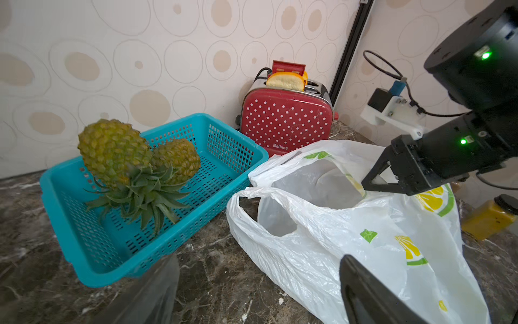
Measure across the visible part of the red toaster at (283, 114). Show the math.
True size ≈ 24.5 cm
Edge pixels: (245, 95), (328, 136)
Apparent size = sqrt((328 - 245)^2 + (136 - 95)^2) = 93 px
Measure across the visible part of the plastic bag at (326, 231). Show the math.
True size ≈ 35.3 cm
Edge pixels: (231, 231), (460, 231)
Apparent size = 460 - 231 = 229 px
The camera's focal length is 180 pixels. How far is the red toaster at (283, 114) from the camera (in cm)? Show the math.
Distance from the camera = focal length * true size / apparent size = 180 * 24.5 / 93 = 47.4 cm
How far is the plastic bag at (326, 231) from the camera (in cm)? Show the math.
Distance from the camera = focal length * true size / apparent size = 180 * 35.3 / 229 = 27.7 cm
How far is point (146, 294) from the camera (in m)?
0.07
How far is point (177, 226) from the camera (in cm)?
27.1
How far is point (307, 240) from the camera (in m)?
0.25
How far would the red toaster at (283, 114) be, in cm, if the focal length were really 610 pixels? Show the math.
Distance from the camera = focal length * true size / apparent size = 610 * 24.5 / 93 = 160.7 cm
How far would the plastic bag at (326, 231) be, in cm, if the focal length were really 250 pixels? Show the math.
Distance from the camera = focal length * true size / apparent size = 250 * 35.3 / 229 = 38.5 cm
